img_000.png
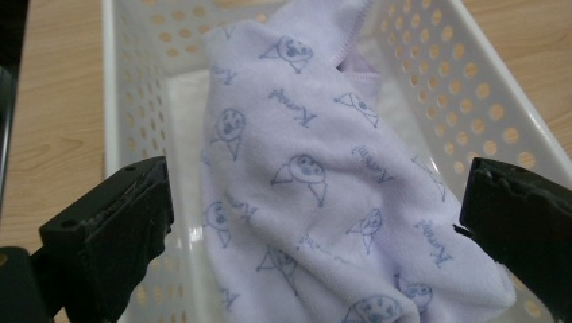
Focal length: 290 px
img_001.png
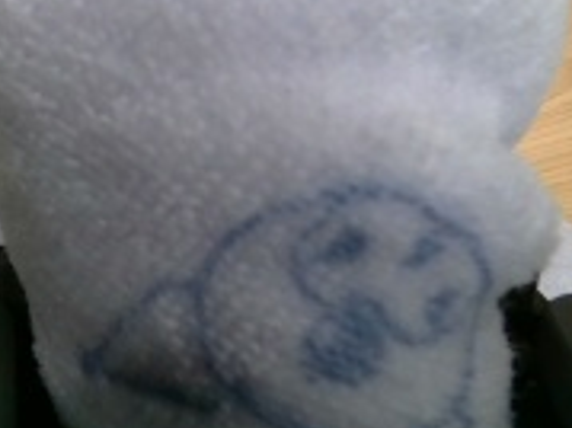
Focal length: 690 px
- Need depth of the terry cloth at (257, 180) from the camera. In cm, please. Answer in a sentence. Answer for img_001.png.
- Along the camera's viewing axis, the terry cloth at (257, 180) is 6.1 cm out.
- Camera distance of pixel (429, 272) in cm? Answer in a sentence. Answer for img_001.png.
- The estimated depth of pixel (429, 272) from the camera is 6.7 cm.
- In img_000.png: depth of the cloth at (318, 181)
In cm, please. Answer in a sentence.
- Judging by eye, the cloth at (318, 181) is 14.2 cm from the camera.
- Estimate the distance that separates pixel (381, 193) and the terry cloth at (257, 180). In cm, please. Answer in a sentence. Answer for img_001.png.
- The vector from pixel (381, 193) to the terry cloth at (257, 180) has a length of 1.1 cm.
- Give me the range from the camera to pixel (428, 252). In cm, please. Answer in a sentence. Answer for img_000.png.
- Relative to the camera, pixel (428, 252) sits at a depth of 15.1 cm.
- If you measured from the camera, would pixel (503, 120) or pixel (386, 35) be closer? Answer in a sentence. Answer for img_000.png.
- For pixel (503, 120) versus pixel (386, 35), closer to the camera is pixel (503, 120).
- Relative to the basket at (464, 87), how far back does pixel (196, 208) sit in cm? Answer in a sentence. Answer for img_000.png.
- Compared with the basket at (464, 87), pixel (196, 208) is farther from the lens by 2.7 cm.
